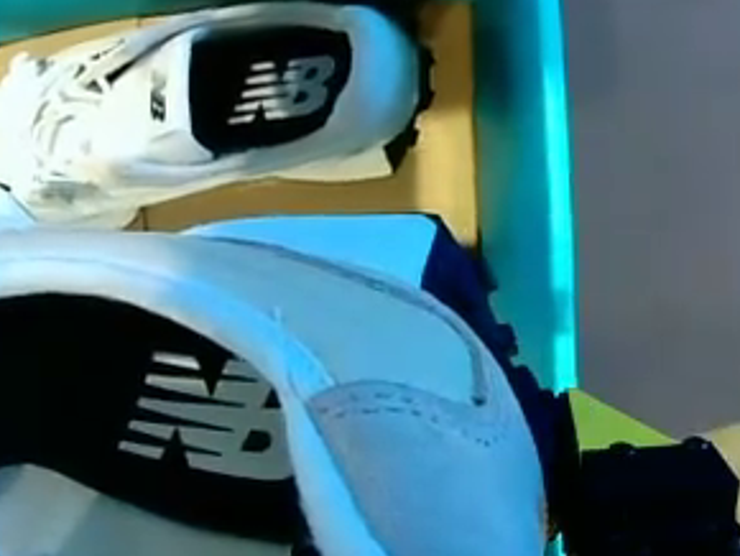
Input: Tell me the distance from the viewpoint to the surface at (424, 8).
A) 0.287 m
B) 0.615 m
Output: A
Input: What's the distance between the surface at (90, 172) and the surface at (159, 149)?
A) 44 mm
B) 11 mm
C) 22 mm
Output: A
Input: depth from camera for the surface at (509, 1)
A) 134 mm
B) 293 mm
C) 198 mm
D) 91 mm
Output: C
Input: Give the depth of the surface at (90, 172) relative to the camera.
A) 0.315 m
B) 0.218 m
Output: B
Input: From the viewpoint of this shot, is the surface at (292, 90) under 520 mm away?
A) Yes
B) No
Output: A
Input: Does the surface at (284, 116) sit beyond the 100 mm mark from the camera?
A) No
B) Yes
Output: B
